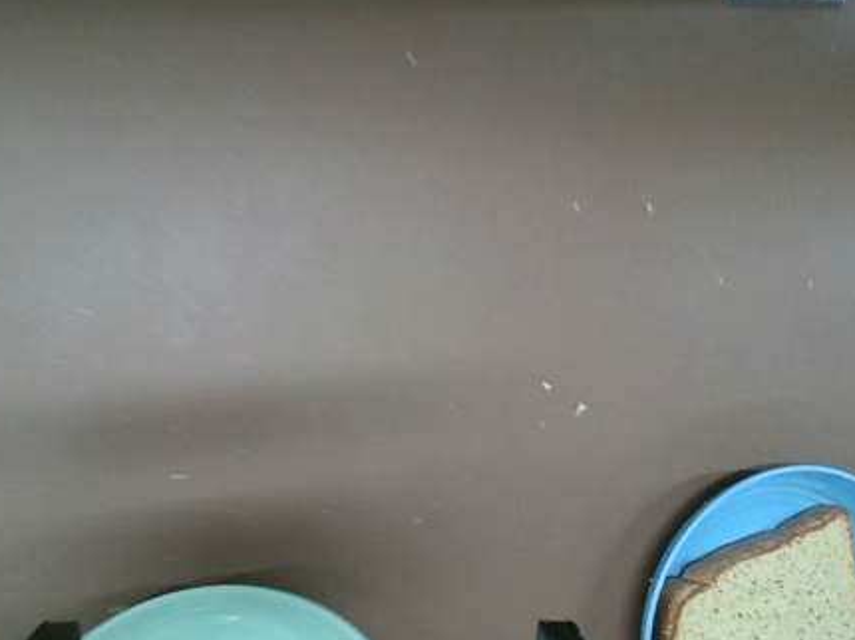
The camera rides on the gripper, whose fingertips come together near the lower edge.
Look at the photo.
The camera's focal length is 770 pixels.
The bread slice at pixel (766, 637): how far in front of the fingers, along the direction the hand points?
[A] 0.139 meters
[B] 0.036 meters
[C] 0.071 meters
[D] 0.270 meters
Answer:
D
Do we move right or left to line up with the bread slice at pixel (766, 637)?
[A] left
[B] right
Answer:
B
